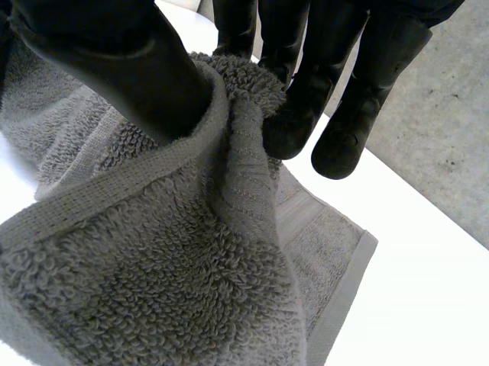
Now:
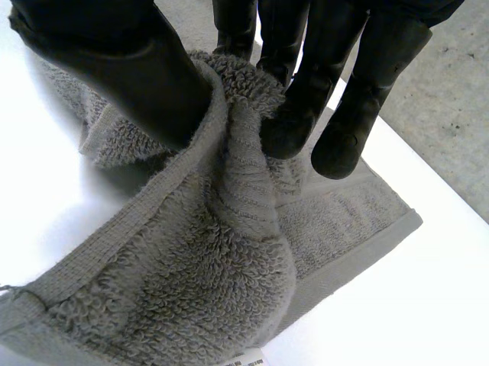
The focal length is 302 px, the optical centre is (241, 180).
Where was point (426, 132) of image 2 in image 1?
[423, 169]
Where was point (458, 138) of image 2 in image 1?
[454, 174]
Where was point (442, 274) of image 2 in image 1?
[456, 322]
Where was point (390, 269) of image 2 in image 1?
[399, 322]
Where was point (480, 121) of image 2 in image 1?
[474, 157]
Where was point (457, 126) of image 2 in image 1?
[452, 163]
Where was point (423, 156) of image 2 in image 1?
[423, 193]
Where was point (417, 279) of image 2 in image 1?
[429, 330]
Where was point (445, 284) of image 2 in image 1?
[460, 332]
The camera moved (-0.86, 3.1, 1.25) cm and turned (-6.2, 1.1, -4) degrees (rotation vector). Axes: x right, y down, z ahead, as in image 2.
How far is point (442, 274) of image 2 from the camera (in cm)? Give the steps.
Match in image 1: (456, 322)
Lens distortion: small
Without the rotation = (456, 322) rotated by (6.2, -1.1, 4) degrees = (429, 296)
Parallax in y = 296 - 274 = 22 px
Pixels from centre = 296 - 180 = 116 px
Depth = (focal length * move down - pixels from centre * move ahead) / parallax = (302 * 3.1 - 116 * 1.25) / 22 = (936.2 - 145) / 22 = 791.2 / 22 = 36.0 cm
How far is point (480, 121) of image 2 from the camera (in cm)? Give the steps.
Match in image 1: (474, 157)
Lens distortion: small
Without the rotation = (474, 157) rotated by (6.2, -1.1, 4) degrees = (470, 141)
Parallax in y = 141 - 121 = 20 px
Pixels from centre = 141 - 180 = -39 px
Depth = (focal length * move down - pixels from centre * move ahead) / parallax = (302 * 3.1 - (-39) * 1.25) / 20 = (936.2 - (-48.75)) / 20 = 984.95 / 20 = 49.2 cm
